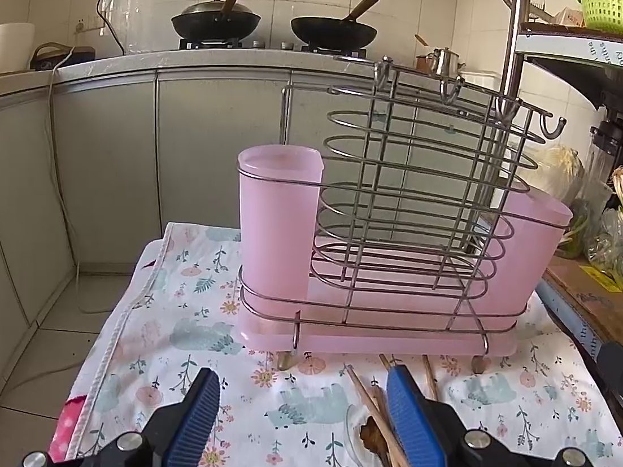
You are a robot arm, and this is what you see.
### how big is the pink cup at column 278, row 213 lengthwise
[A] 245 millimeters [B] 41 millimeters [C] 135 millimeters [D] 74 millimeters
C

### What gripper opening do I need for the pink cup at column 278, row 213?
[A] 97 millimeters [B] 181 millimeters [C] 52 millimeters [D] 337 millimeters
C

### Find the distance between the pink cup at column 278, row 213 and the camera.
[A] 226 millimeters [B] 110 millimeters [C] 54 millimeters [D] 26 millimeters
A

